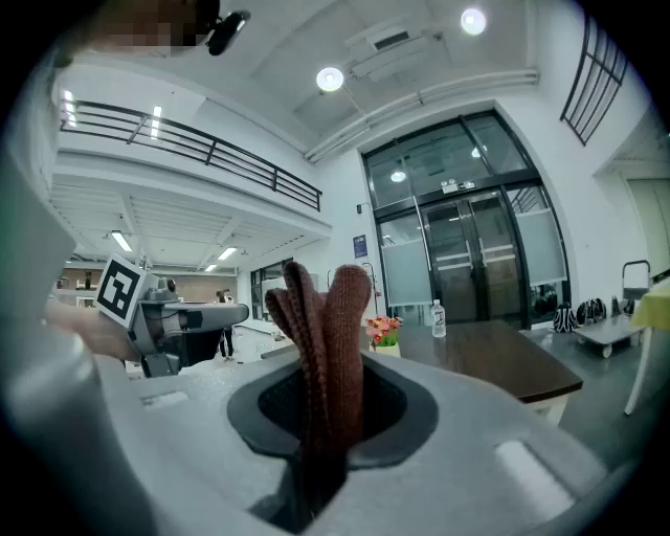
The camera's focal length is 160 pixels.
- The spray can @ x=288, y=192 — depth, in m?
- The camera can't see the spray can from here.
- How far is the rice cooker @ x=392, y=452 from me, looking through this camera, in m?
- I can't spot any rice cooker.
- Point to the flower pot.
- x=384, y=336
